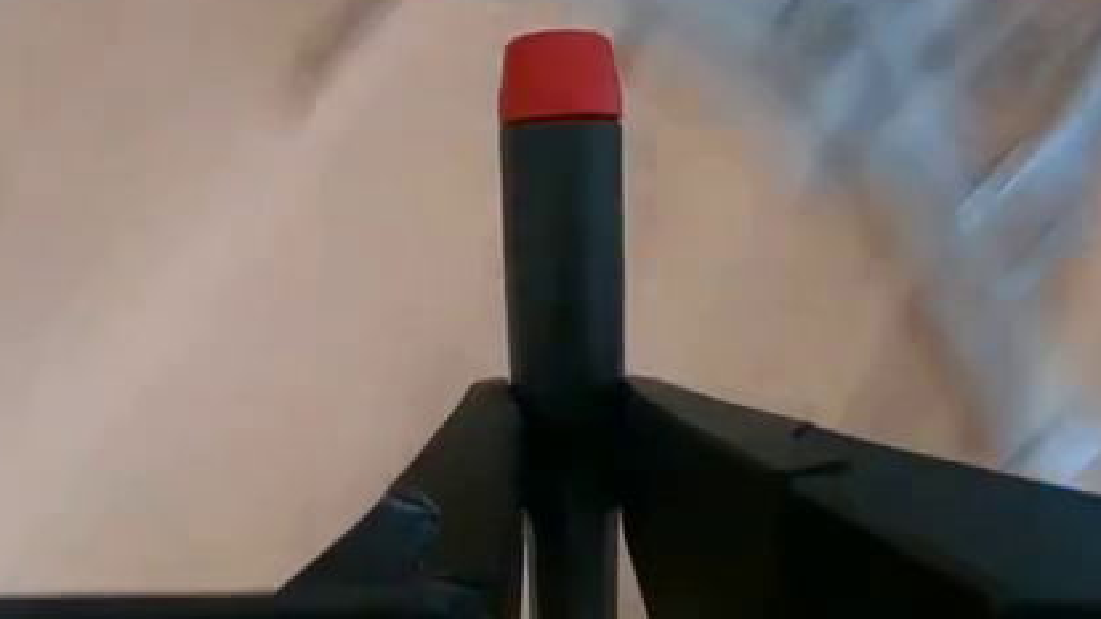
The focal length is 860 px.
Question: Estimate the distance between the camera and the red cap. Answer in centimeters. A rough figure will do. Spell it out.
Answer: ten centimetres

